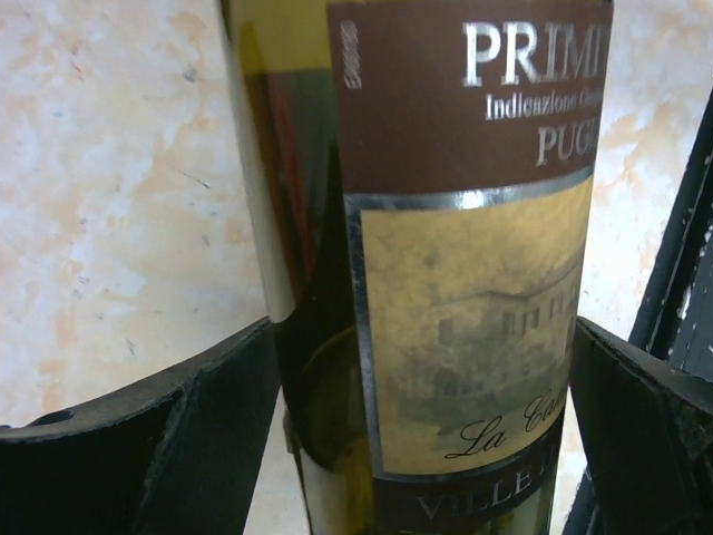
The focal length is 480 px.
Prompt: What distance is the wine bottle from the robot's fingertips (metres)? A rough figure will do. Tell me briefly.
Response: The distance from the fingertips to the wine bottle is 0.09 metres.

